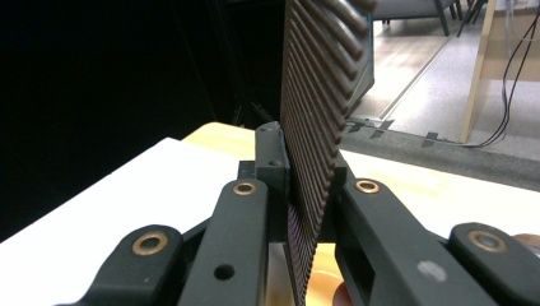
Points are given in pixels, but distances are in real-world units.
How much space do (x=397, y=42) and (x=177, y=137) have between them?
250.8 centimetres

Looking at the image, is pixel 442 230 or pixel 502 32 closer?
pixel 442 230

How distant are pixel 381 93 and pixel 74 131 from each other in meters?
1.832

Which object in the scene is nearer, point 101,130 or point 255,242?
point 255,242

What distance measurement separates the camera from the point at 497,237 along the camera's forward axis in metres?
0.059

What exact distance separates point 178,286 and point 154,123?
126.8 centimetres

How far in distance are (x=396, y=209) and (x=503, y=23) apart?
1.355 meters

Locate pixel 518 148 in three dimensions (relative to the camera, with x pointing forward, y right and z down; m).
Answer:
(1.236, 1.121, -0.018)

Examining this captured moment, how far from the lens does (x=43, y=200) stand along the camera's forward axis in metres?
1.001

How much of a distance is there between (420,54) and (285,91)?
9.136 ft

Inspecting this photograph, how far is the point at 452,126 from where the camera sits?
4.863ft

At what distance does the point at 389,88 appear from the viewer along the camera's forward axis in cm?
202.2

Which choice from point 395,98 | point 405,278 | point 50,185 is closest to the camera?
point 405,278

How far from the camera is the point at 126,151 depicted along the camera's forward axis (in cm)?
116.1

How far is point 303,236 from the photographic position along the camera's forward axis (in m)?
0.084

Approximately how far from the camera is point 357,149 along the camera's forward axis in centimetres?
150.6

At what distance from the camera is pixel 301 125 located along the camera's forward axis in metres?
0.083

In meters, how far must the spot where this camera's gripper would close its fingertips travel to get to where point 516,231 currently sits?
0.280

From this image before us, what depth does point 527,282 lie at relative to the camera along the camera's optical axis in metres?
0.048

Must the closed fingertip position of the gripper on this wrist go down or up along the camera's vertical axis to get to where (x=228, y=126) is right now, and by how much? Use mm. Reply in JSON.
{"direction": "up", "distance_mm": 60}

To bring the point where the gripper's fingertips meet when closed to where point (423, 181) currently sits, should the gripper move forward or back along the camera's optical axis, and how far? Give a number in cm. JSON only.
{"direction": "forward", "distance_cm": 22.5}

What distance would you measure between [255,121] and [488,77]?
41.76 inches

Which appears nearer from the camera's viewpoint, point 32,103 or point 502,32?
point 32,103

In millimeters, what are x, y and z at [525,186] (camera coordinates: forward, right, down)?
(1067, 992, 132)

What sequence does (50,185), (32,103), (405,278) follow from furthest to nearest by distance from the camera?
(50,185) → (32,103) → (405,278)

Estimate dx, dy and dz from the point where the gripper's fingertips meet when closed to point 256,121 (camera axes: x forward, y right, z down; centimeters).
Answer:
(139.3, -8.0, -17.4)

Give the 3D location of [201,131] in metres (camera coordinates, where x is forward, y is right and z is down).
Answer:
(0.580, -0.142, -0.043)
